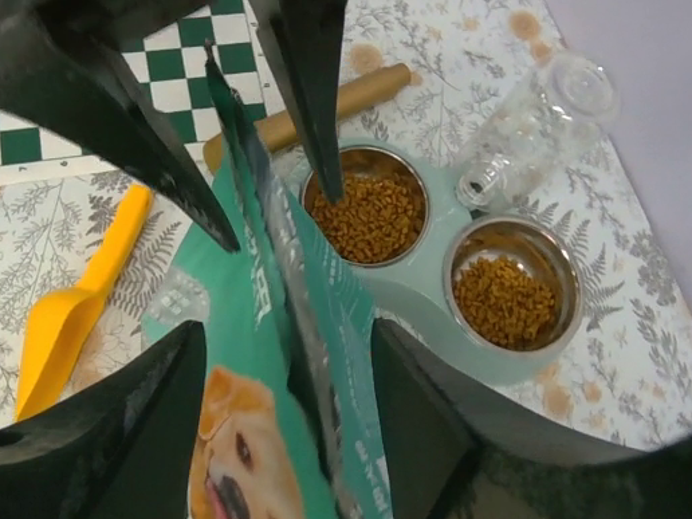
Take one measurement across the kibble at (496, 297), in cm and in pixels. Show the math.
Real size ≈ 9.1 cm
Opposite edges: (461, 271), (542, 331)
Size in the image = √((542 − 461)² + (331 − 271)²) = 101 px
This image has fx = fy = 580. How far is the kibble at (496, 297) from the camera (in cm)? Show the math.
Depth = focal length × real size ÷ size in the image = 580 × 9.1 ÷ 101 = 52.3 cm
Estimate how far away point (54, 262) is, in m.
0.525
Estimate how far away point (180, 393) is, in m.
0.116
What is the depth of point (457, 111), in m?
0.625
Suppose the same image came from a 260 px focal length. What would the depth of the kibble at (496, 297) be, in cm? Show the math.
Depth = focal length × real size ÷ size in the image = 260 × 9.1 ÷ 101 = 23.4 cm
